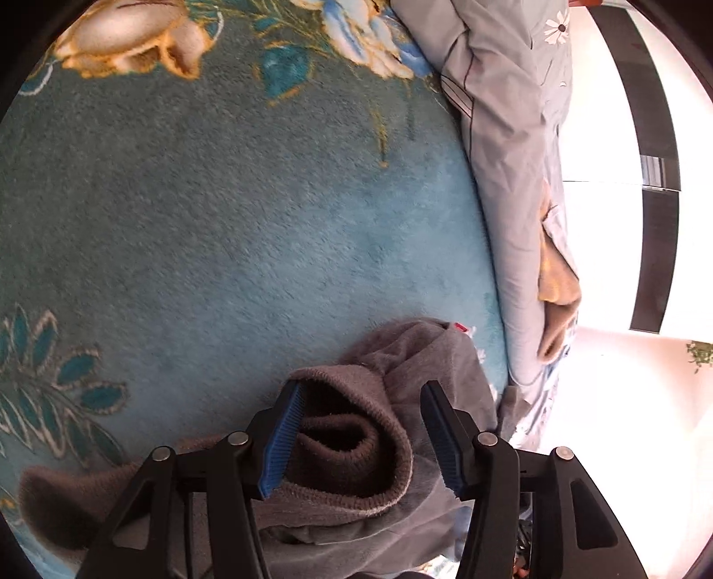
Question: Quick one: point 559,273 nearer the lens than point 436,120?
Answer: no

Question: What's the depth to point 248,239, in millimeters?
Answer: about 115 mm

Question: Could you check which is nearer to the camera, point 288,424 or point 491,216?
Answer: point 288,424

